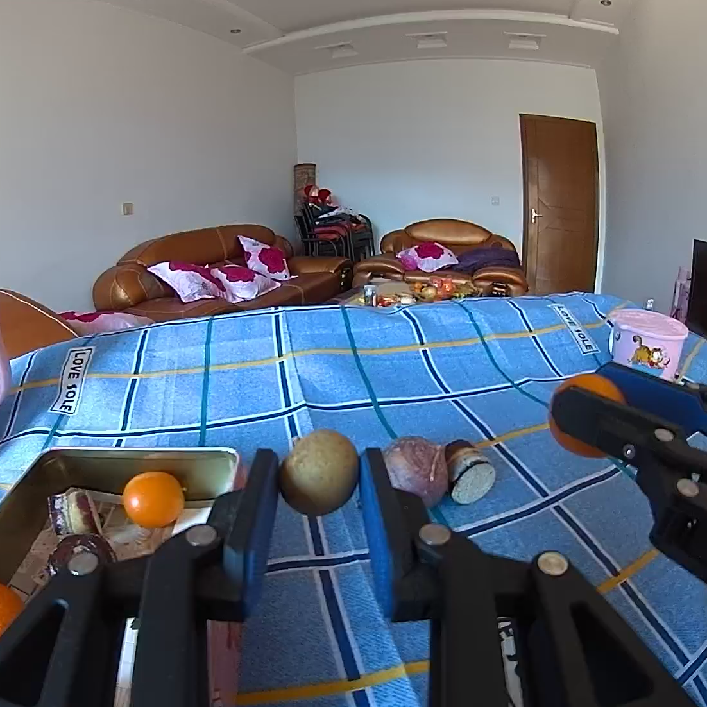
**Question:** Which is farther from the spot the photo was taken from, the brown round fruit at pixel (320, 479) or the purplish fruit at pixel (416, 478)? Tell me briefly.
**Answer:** The farther one is the purplish fruit.

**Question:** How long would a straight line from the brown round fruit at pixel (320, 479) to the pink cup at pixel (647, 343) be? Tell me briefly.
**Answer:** roughly 15.6 inches

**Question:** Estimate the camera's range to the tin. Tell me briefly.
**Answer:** Somewhere near 7.5 inches.

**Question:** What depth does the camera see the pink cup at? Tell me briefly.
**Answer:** Its depth is about 11.9 inches.

